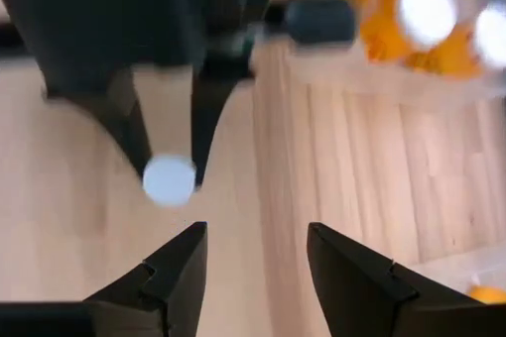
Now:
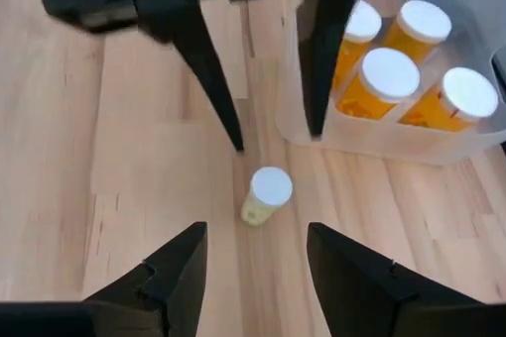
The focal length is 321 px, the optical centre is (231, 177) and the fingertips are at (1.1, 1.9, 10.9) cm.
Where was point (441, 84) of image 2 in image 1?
[472, 24]
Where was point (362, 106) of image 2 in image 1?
[388, 46]
